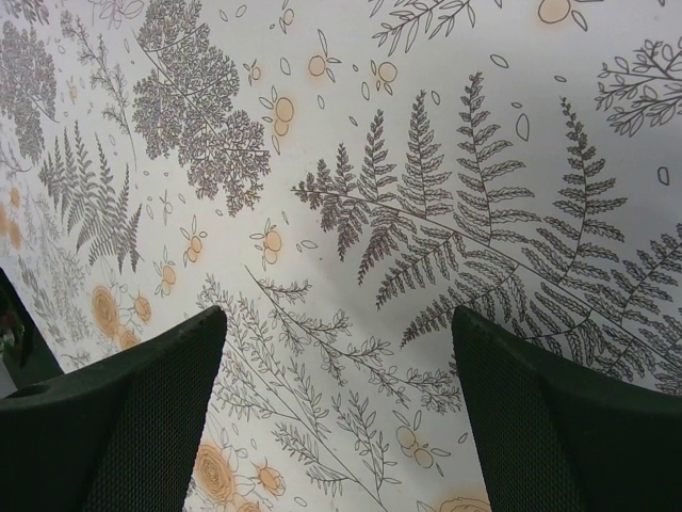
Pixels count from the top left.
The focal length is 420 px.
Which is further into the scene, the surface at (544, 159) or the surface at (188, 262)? The surface at (188, 262)
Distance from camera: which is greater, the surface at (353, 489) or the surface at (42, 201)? The surface at (42, 201)
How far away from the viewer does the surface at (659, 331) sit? 0.118 metres
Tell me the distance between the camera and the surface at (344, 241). 0.177 metres
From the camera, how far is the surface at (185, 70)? 0.219 metres
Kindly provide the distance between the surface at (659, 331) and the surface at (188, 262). 0.220 metres
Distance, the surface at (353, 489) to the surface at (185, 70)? 0.226 metres
